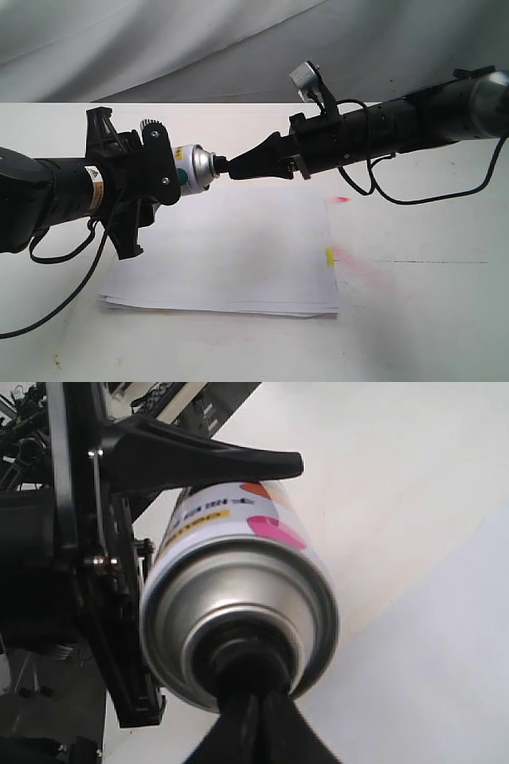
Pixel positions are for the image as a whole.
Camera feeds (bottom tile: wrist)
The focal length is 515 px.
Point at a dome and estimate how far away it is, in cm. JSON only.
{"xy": [232, 606], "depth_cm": 13.1}
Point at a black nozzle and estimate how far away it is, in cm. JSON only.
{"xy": [244, 657], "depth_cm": 12.4}
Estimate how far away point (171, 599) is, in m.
0.139
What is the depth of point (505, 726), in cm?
24.8
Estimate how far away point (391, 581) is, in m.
0.360
